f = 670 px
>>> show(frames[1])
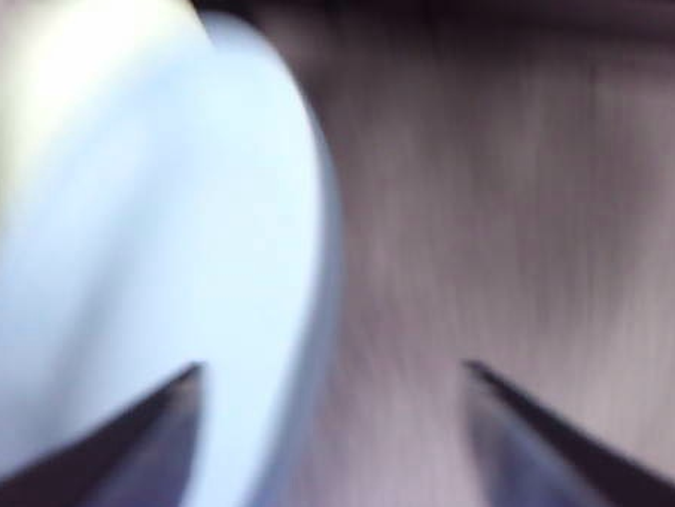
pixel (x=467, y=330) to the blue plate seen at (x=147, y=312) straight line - 13cm.
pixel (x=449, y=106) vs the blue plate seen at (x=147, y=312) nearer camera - The blue plate seen at (x=147, y=312).
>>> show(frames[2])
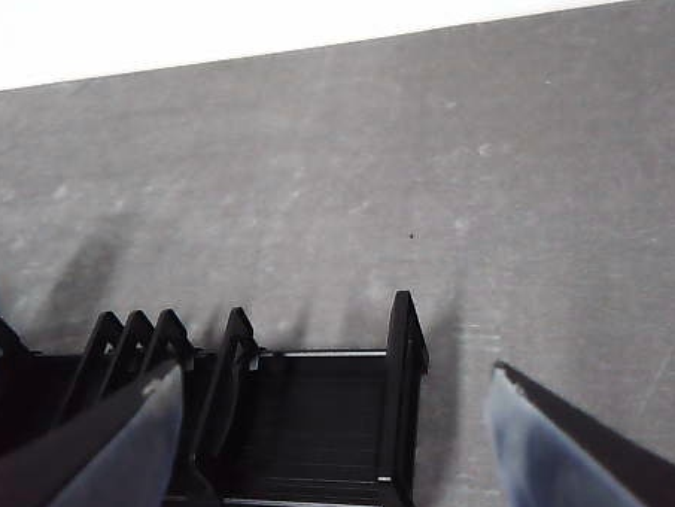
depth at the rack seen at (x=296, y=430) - 44cm.
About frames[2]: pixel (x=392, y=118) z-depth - 63cm.
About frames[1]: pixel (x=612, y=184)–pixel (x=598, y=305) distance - 5cm.
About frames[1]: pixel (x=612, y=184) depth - 26cm.
